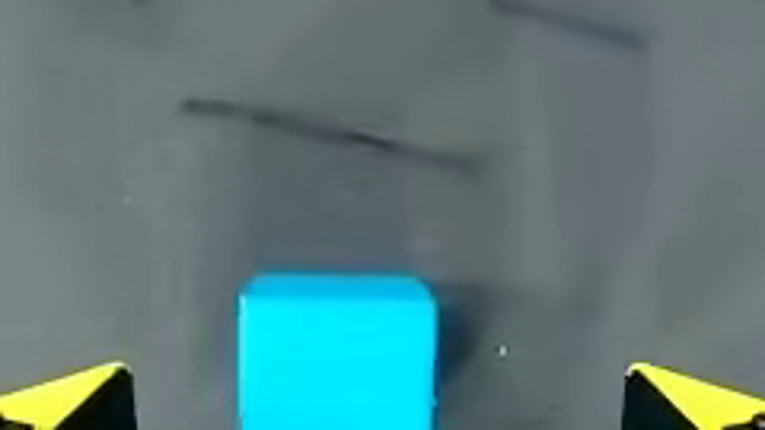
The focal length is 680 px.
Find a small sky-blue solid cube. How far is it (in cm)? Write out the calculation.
Position in the image: (336, 345)
Edges: (240, 379), (435, 379)
Span in pixels = 435 - 240 = 195 px
Physical span: about 2.9 cm
Depth = focal length * physical span / span in pixels = 680 * 2.9 / 195 = 10.1 cm
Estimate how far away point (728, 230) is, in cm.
13.4
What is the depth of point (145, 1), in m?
0.127
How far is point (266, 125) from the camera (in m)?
0.128
